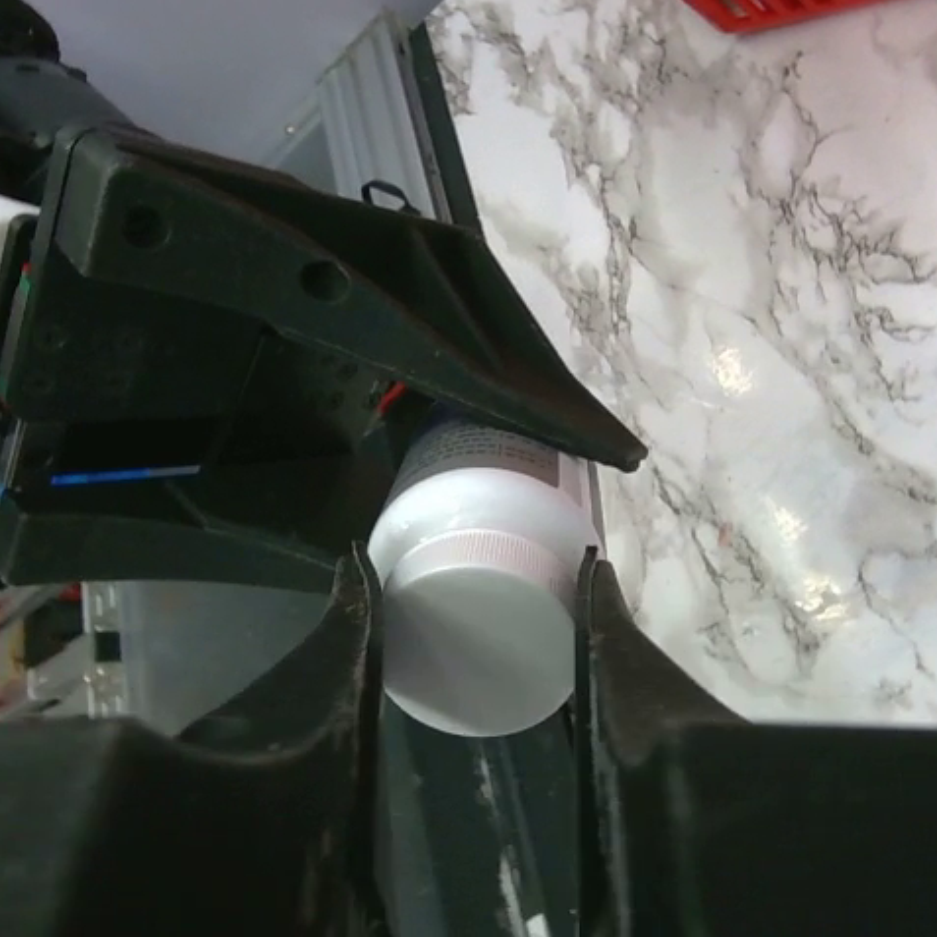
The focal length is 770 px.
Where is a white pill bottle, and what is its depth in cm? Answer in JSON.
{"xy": [490, 525], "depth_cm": 14.3}
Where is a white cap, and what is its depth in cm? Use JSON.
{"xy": [476, 600], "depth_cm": 13.5}
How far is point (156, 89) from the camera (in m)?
0.65
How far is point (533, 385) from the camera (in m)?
0.18
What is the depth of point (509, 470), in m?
0.15
